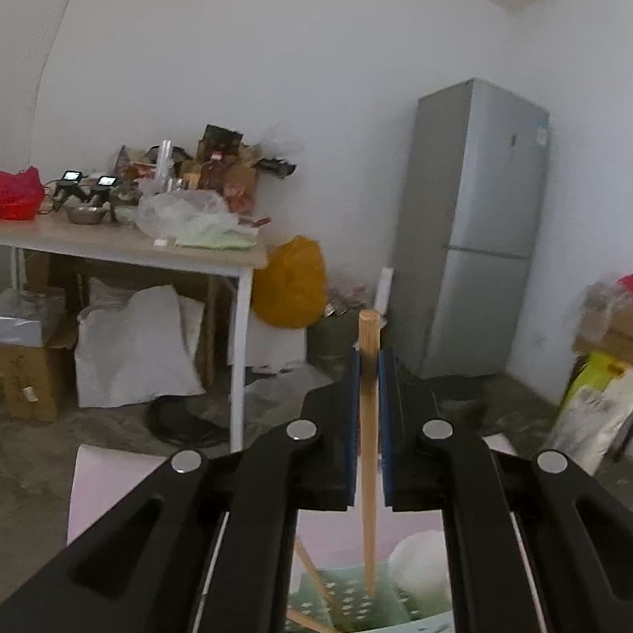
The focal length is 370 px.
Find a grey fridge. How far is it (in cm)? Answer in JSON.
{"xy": [477, 229], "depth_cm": 191.8}
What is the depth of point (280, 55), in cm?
195.4
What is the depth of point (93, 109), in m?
1.579
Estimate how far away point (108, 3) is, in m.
1.447
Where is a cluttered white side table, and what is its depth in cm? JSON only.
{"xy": [97, 241], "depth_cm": 73.0}
